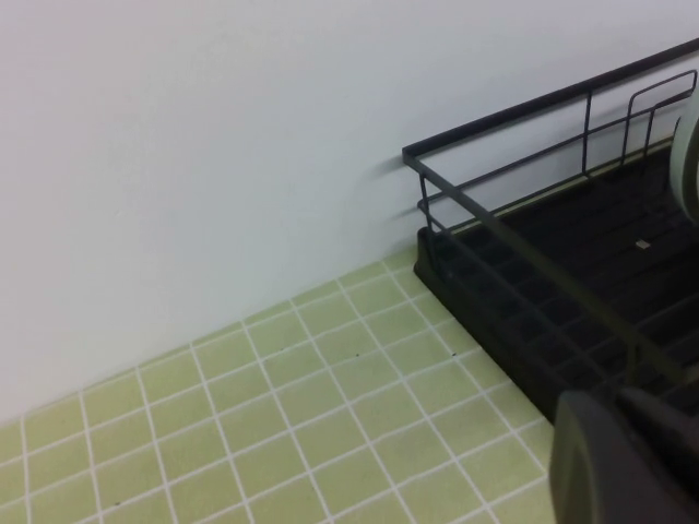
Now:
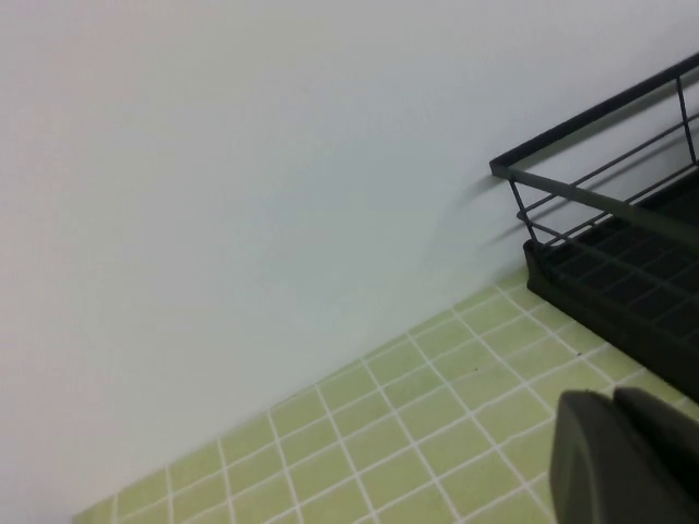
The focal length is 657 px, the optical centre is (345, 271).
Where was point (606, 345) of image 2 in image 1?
[479, 349]
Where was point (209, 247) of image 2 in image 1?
[94, 208]
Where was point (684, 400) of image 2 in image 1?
[542, 419]
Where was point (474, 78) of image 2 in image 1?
[404, 65]
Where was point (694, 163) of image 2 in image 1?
[583, 173]
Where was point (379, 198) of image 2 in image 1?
[287, 173]
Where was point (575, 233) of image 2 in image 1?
[466, 226]
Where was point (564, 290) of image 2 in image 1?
[449, 287]
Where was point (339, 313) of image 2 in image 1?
[226, 281]
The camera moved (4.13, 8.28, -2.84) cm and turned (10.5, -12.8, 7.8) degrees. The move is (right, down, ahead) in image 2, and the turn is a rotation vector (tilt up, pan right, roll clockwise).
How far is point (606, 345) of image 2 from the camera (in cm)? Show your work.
In image 1: (479, 349)
Lens distortion: small
With the camera's turn undone = (479, 349) rotated by (-10.5, 12.8, -7.8) degrees = (671, 454)
Parallax in y = 454 − 345 = 109 px
Pixels from centre = 454 − 271 = 183 px
Depth = (focal length × move down − pixels from centre × move ahead) ÷ parallax = (657 × 8.28 − 183 × (-2.84)) ÷ 109 = (5439.96 − (-519.72)) ÷ 109 = 5959.68 ÷ 109 = 54.7 cm
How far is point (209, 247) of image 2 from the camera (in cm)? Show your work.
In image 1: (94, 208)
Lens distortion: small
With the camera's turn undone = (94, 208) rotated by (-10.5, 12.8, -7.8) degrees = (253, 352)
Parallax in y = 352 − 247 = 105 px
Pixels from centre = 352 − 271 = 81 px
Depth = (focal length × move down − pixels from centre × move ahead) ÷ parallax = (657 × 8.28 − 81 × (-2.84)) ÷ 105 = (5439.96 − (-230.04)) ÷ 105 = 5670 ÷ 105 = 54.0 cm
